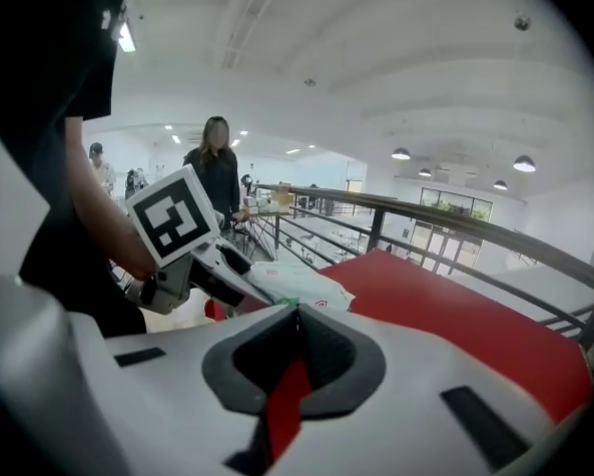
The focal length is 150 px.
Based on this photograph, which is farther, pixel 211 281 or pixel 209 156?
pixel 209 156

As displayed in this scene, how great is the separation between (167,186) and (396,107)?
5132mm

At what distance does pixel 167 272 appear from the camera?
0.112m

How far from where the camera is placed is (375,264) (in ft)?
2.105

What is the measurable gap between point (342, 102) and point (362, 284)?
4.751 m

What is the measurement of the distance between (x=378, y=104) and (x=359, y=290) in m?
4.875

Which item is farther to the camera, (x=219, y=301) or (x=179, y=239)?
(x=219, y=301)

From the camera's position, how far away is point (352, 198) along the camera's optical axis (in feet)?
3.297

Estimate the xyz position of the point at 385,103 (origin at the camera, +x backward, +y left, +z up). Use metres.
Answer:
(-2.775, -2.352, 3.507)

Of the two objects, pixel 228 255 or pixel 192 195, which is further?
pixel 228 255

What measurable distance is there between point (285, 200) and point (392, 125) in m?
4.817

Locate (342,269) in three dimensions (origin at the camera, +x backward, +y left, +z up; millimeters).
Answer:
(-582, -179, -124)

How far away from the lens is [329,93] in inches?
112.06

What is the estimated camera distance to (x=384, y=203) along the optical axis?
80.9cm

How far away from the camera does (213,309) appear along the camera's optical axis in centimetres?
38.1

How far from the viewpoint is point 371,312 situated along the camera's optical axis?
1.212ft

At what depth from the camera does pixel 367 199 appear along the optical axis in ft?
2.972
